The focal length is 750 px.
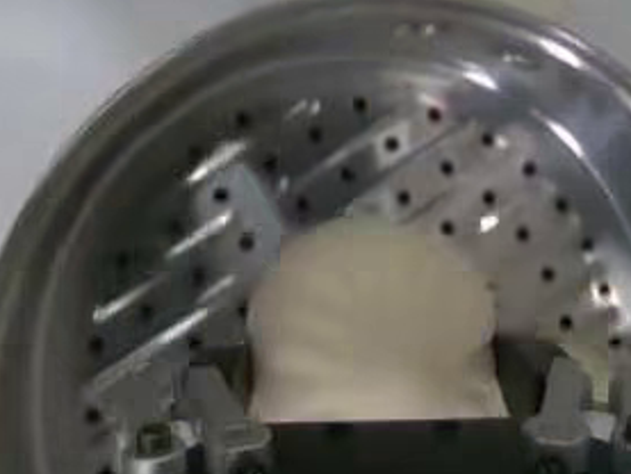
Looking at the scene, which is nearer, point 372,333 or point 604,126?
point 372,333

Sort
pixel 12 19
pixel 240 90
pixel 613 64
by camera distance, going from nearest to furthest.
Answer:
pixel 613 64, pixel 240 90, pixel 12 19

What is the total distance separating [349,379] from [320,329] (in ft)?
0.059

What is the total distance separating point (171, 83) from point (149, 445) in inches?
5.78

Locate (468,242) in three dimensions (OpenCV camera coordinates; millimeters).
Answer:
(70, 2, 340)

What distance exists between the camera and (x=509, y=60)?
11.79 inches

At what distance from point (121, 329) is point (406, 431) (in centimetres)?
18.7

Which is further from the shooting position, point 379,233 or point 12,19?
point 12,19

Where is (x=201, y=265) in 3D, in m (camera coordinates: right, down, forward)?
(-0.048, 0.012, 0.327)

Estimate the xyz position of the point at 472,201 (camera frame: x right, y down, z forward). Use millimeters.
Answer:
(73, -16, 342)

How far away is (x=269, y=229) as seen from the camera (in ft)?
1.080

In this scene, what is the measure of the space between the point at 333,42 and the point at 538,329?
0.526ft

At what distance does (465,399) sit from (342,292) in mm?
51

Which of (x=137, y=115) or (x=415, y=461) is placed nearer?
(x=415, y=461)

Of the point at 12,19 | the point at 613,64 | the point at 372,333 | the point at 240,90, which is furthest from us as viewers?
the point at 12,19

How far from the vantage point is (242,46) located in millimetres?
270

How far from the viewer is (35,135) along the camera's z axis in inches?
18.27

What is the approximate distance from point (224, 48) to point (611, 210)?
0.626ft

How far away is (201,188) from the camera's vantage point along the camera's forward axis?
327mm

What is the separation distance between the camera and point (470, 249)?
34.0cm

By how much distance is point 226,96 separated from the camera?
324mm

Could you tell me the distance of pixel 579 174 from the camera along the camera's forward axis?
0.335 metres

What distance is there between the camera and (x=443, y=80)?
1.067ft
